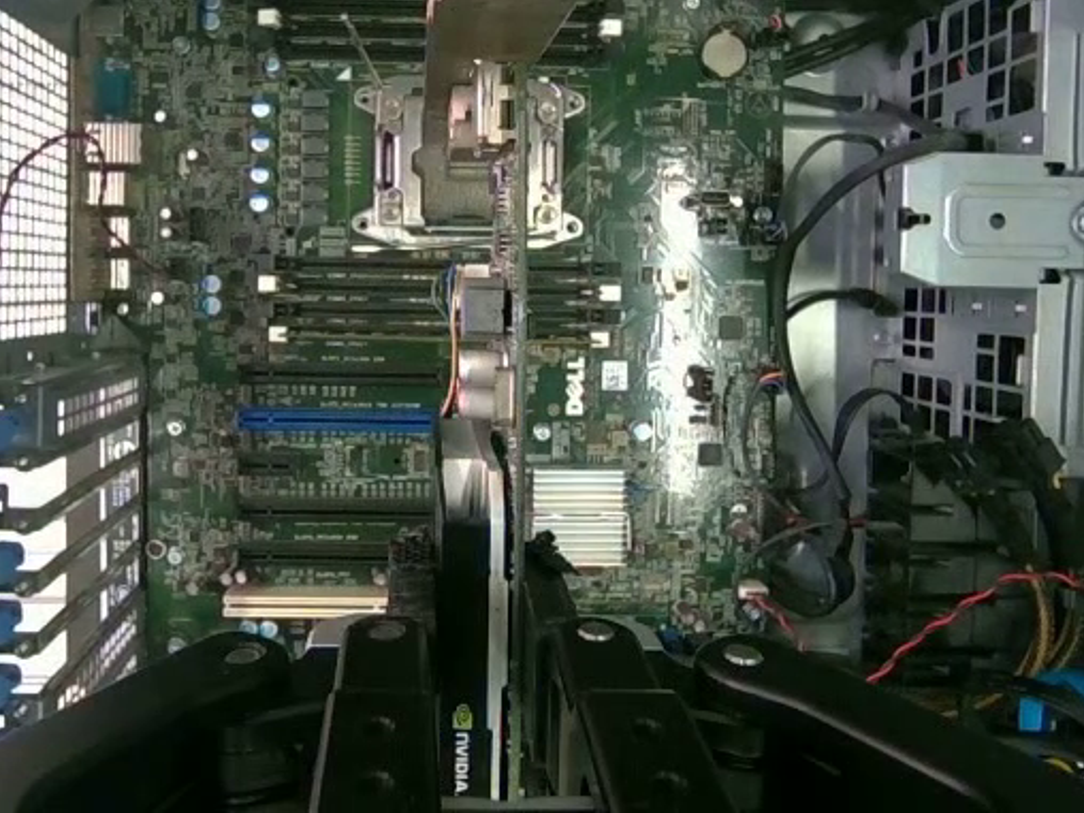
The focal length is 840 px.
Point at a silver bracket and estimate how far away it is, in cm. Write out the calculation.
Pixel: (991, 220)
Opposite edges: (1010, 154), (1010, 287)
Apparent span = 287 - 154 = 133 px
Actual span ≈ 4.8 cm
Distance from the camera = focal length × actual span / apparent span = 840 × 4.8 / 133 = 30.3 cm
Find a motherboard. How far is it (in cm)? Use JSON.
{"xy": [295, 323], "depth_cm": 37.2}
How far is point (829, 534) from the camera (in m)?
0.36
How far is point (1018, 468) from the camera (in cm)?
30.0
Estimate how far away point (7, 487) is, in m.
0.27
